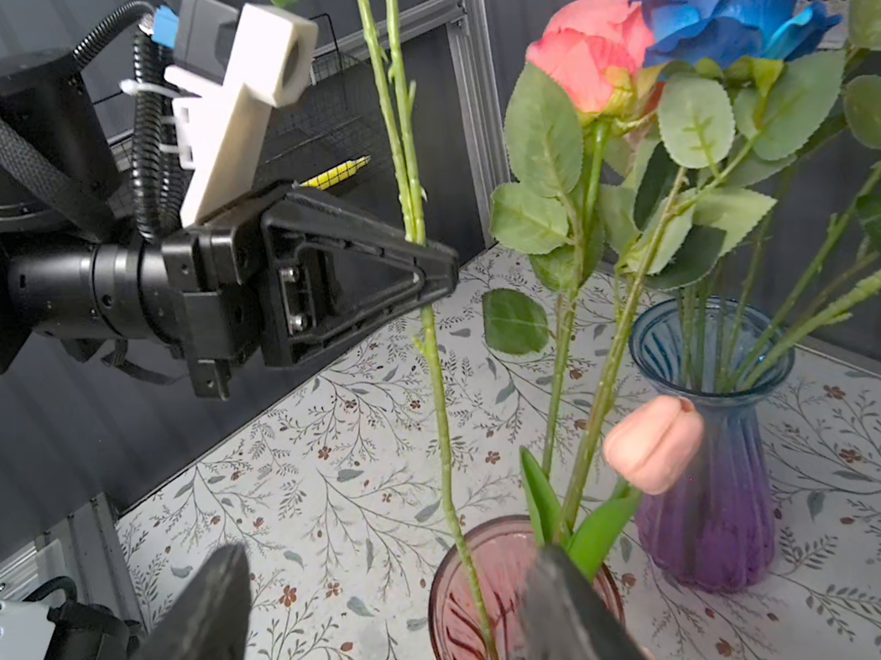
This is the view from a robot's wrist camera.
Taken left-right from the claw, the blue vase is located 24.6 centimeters right.
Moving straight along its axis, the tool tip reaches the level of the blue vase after 23.2 centimeters.
